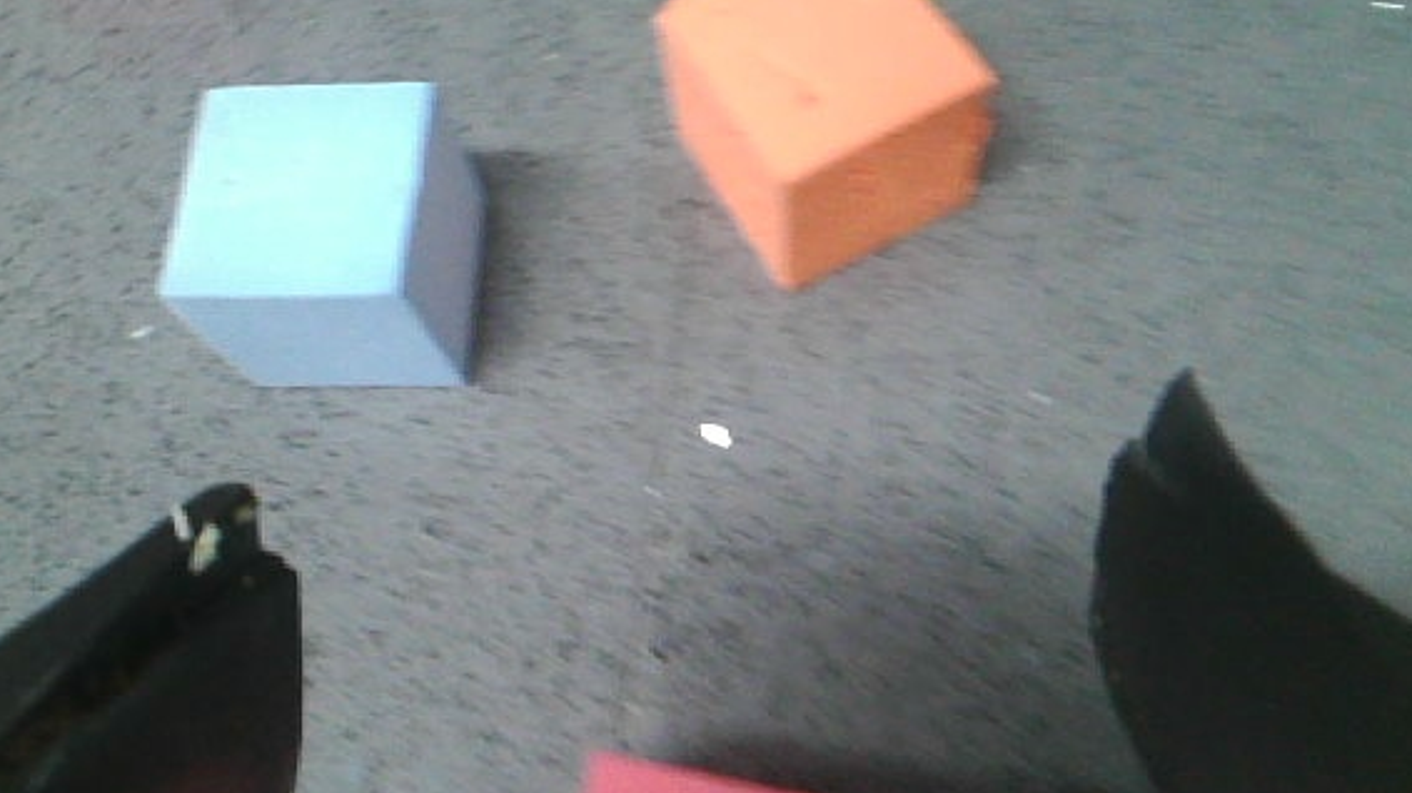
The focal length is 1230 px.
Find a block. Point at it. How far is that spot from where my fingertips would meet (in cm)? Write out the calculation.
Where the fingertips would meet: at (692, 564), depth: about 11.7 cm
Block: at (323, 258), depth: about 29.5 cm
Ahead = object depth - fingertip depth = 29.5 - 11.7 = 17.8 cm
Right of the fingertips: about -8.4 cm
Down from the fingertips: about -2.5 cm
Straight-line distance = sqrt(ahead^2 + right^2 + down^2) = sqrt(17.8^2 + (-8.4)^2 + (-2.5)^2) = 19.8 cm
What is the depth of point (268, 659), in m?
0.112
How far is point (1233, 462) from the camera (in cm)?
10.2
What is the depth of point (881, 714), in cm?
28.5
